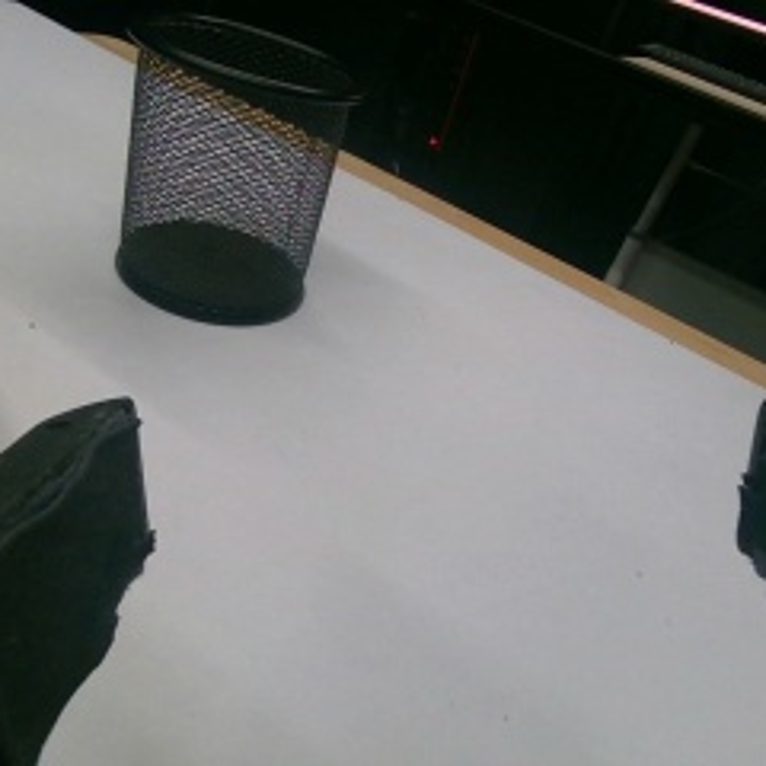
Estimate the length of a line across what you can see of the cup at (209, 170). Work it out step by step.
Physical size ~ 7.6 cm
Endpoints: (129, 165), (329, 179)
Size in pixels = sqrt((329 - 129)**2 + (179 - 165)**2) = 200 px
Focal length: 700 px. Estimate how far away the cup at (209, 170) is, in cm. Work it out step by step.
Distance from the camera = focal length * physical size / size in pixels = 700 * 7.6 / 200 = 26.6 cm
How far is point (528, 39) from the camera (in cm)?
105.5
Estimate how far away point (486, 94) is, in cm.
196.6
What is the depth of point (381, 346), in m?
0.308
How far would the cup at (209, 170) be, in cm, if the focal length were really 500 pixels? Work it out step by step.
Distance from the camera = focal length * physical size / size in pixels = 500 * 7.6 / 200 = 19.0 cm
